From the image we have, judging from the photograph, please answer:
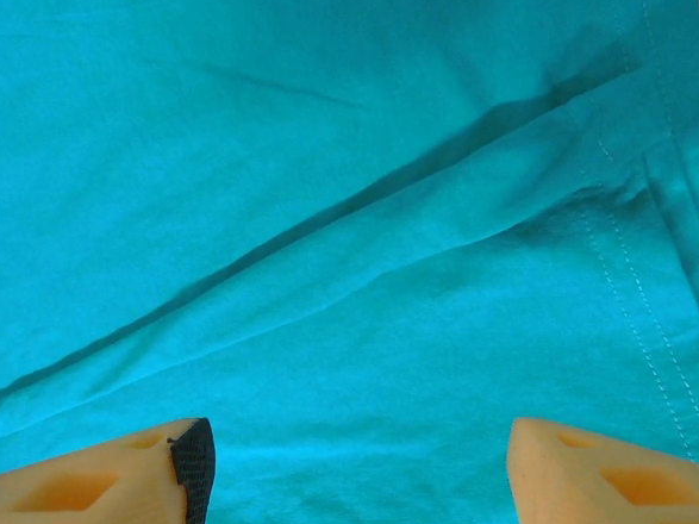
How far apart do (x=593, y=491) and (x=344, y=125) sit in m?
0.12

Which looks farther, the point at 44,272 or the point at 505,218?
the point at 44,272

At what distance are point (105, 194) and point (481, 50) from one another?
0.501ft

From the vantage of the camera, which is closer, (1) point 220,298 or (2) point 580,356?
(2) point 580,356

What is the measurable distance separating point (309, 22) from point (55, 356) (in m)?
0.20

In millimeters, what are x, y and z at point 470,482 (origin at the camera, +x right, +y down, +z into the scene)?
(47, 85, 178)

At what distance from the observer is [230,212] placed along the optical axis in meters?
0.18

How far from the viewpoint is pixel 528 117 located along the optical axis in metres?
0.14

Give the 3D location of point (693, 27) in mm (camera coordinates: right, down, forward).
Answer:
(89, -61, 119)

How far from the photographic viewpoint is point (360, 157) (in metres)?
0.16

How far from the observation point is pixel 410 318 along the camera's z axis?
0.547 ft

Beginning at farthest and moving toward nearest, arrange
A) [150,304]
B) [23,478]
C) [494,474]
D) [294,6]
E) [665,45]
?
[150,304], [494,474], [294,6], [665,45], [23,478]

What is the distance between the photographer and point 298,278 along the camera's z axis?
0.18 metres

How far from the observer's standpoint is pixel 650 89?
12.5 centimetres

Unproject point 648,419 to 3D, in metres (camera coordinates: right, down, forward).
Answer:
(0.098, 0.052, 0.151)

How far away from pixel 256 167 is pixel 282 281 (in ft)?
0.14

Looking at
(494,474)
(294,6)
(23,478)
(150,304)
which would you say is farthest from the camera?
(150,304)

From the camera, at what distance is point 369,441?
0.19 m

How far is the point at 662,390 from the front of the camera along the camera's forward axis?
0.15 m

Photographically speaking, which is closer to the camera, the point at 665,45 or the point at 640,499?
the point at 640,499

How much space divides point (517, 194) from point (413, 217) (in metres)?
0.03

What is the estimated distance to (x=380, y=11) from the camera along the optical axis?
14.1cm

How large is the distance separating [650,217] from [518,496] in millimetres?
93
